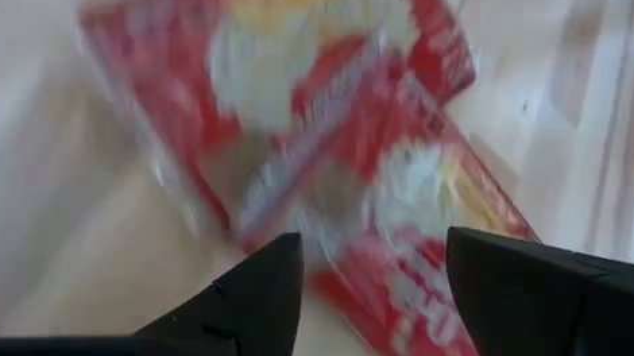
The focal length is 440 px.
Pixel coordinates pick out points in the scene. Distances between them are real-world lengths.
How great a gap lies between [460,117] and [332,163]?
0.115 m

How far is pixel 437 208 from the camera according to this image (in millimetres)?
190

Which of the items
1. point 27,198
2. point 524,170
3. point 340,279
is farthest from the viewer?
point 524,170

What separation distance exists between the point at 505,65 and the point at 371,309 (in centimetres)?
20.2

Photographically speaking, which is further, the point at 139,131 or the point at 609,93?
the point at 609,93

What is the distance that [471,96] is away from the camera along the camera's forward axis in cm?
26.2

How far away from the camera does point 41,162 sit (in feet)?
0.459

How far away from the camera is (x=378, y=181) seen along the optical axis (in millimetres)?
179

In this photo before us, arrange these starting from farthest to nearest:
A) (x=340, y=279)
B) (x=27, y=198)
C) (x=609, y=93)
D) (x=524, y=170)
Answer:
(x=609, y=93) → (x=524, y=170) → (x=340, y=279) → (x=27, y=198)

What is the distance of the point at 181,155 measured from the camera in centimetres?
15.6

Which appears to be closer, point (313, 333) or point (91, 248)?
point (91, 248)

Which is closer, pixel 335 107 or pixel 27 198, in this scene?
pixel 27 198

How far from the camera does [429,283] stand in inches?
7.16

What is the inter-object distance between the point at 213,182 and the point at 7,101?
0.068m

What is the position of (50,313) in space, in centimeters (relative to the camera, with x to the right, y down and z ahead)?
(-8.0, 4.1, 13.3)

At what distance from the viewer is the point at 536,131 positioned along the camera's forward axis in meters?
0.292

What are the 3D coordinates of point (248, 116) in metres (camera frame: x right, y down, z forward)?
(-0.026, -0.024, 0.169)

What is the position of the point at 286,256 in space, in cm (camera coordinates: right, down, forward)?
(-0.6, 1.6, 8.8)

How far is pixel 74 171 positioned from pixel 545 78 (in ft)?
1.005

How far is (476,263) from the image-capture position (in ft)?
0.287

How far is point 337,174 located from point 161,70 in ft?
0.248

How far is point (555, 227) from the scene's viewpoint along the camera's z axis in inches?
11.03

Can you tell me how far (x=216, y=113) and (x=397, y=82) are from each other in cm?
8.1
